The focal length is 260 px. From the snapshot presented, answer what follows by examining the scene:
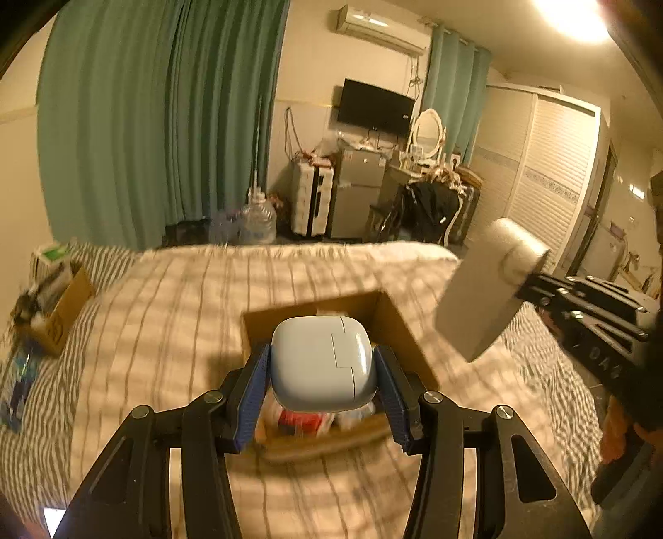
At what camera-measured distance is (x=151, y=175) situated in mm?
1446

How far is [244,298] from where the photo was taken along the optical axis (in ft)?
1.509

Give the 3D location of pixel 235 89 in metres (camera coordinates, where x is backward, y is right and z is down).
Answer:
(-1.592, -0.722, -1.631)

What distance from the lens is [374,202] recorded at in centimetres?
210.4

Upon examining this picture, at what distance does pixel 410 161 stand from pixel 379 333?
2238mm

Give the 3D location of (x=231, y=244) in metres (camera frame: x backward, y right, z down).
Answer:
(-1.805, -0.672, -0.295)

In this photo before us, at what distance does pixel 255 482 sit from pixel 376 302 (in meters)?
0.314

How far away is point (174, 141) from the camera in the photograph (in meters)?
1.647

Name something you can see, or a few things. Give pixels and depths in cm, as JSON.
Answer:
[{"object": "plaid blanket", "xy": [166, 331], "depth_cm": 33.1}, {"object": "open cardboard box", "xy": [398, 331], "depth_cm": 35.1}, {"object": "pale blue earbud case", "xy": [322, 365], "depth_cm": 10.3}]

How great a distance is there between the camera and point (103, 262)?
48.0cm

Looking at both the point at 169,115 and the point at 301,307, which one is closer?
the point at 301,307

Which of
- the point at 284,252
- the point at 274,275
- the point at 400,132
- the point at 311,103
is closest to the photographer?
the point at 274,275

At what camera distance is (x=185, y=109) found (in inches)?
60.77

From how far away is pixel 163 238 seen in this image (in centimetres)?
183.1

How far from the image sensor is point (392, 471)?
251 mm

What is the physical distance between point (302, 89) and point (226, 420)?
2.378 m

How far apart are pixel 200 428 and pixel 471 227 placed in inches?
122.08

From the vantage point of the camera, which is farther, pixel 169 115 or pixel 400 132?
pixel 400 132
